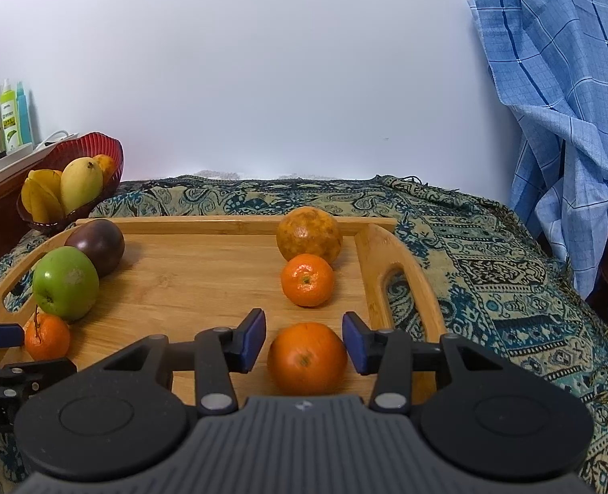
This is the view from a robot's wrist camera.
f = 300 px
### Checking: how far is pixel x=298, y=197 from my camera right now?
16.3 in

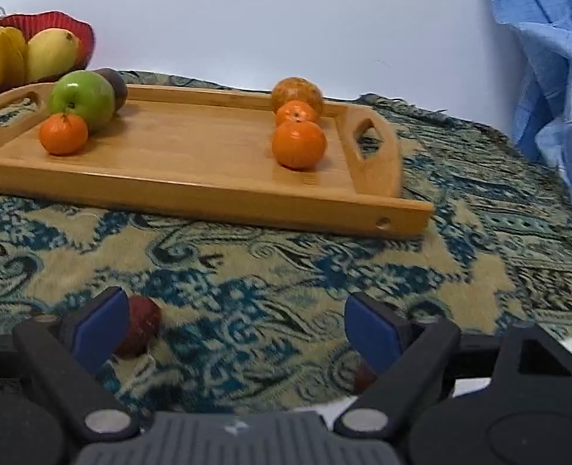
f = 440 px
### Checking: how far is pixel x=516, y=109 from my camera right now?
29.4 in

